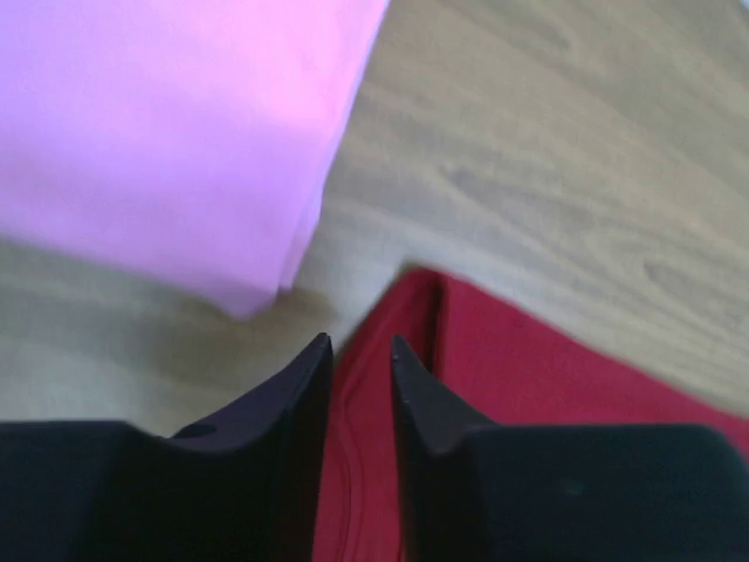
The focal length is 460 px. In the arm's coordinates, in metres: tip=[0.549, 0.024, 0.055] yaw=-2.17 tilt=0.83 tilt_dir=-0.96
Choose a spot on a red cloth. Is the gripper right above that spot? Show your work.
Red cloth: pixel (516, 369)
Going straight down, the gripper lands at: (332, 326)
Error right in the picture: about 0.084 m
Error up in the picture: about -0.026 m
Picture right, in the arm's axes = (cos(yaw), sin(yaw)) = (cos(-2.17), sin(-2.17)) = (-0.564, -0.826)
Picture up, in the arm's axes = (-sin(yaw), cos(yaw)) = (0.826, -0.564)
Move = error right * picture right + error up * picture up = 0.084 * (-0.564, -0.826) + (-0.026) * (0.826, -0.564) = (-0.069, -0.055) m
Goal = tip + move = (0.549, 0.024) + (-0.069, -0.055) = (0.480, -0.031) m
Length of the move = sqrt((-0.069)^2 + (-0.055)^2) = 0.088 m
Lined up (within 0.02 m)? 0.088 >= 0.02, so no
